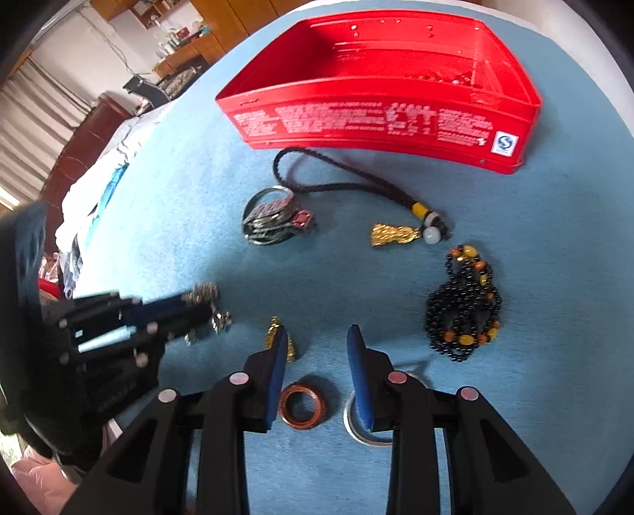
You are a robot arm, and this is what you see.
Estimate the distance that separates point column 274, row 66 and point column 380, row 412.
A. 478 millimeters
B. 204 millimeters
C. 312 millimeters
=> C. 312 millimeters
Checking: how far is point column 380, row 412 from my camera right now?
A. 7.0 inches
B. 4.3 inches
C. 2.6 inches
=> C. 2.6 inches
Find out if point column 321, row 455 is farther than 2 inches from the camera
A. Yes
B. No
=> A. Yes
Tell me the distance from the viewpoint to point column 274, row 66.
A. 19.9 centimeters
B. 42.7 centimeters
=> A. 19.9 centimeters
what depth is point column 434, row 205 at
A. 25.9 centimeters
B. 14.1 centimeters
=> B. 14.1 centimeters
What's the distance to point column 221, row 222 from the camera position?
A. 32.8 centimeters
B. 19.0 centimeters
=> B. 19.0 centimeters
